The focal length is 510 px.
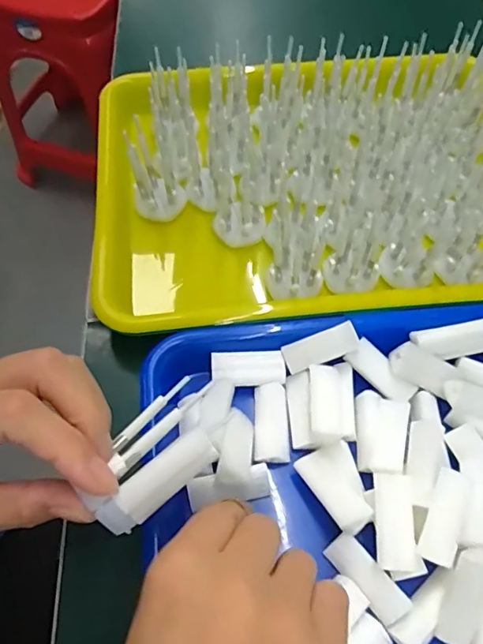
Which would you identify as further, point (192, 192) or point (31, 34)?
point (31, 34)

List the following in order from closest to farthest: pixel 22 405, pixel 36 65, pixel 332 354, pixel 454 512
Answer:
pixel 22 405 < pixel 454 512 < pixel 332 354 < pixel 36 65

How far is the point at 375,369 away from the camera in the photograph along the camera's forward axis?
314 millimetres

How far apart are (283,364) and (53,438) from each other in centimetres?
15.7

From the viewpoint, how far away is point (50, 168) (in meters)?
1.260

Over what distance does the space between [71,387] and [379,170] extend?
0.278 meters

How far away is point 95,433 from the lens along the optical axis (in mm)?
213

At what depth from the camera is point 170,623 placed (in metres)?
0.173

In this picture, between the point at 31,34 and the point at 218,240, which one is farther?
the point at 31,34

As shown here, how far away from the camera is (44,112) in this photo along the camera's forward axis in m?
1.368

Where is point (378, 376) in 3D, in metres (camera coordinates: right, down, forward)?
(0.085, 0.034, 0.312)

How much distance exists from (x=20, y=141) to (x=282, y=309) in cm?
112.0

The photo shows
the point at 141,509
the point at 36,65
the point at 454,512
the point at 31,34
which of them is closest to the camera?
the point at 141,509

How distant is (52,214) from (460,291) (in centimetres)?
114.8

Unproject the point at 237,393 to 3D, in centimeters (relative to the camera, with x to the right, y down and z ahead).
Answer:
(-0.2, 4.4, 31.0)

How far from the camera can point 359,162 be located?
14.89 inches

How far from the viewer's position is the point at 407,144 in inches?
15.15

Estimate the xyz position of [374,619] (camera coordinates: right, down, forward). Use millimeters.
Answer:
(66, 147, 250)

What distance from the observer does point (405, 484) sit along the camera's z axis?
0.266 metres

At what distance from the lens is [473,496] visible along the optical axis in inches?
10.25

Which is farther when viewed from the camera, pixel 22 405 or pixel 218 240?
pixel 218 240

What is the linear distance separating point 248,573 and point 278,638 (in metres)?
0.025

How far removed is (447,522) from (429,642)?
58 millimetres
